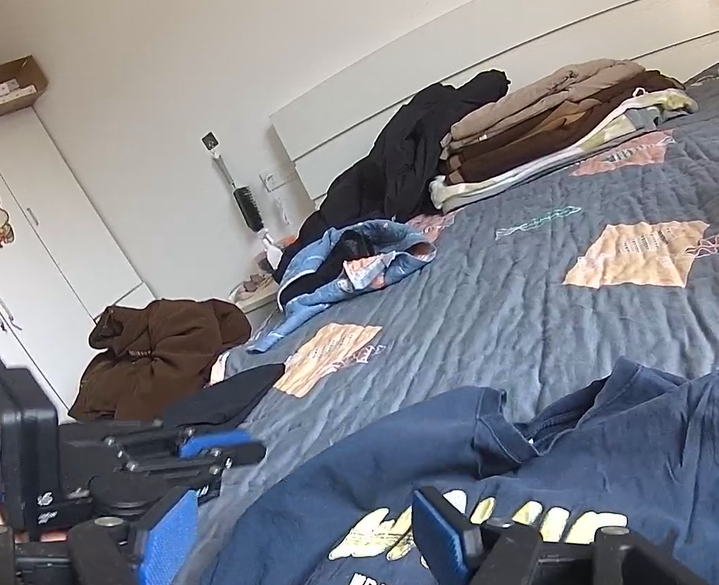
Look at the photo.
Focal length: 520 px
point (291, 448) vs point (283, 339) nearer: Point (291, 448).
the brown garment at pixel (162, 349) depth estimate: 4.0 feet.
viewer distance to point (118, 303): 7.9 feet.
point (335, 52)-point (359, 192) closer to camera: Point (359, 192).
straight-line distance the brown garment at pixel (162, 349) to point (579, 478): 3.5 feet.
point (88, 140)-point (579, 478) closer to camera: Point (579, 478).
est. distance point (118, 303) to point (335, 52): 5.2 feet.
